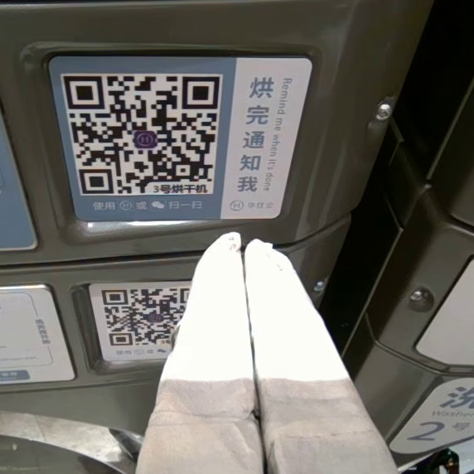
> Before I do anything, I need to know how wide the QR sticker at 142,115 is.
0.061 metres
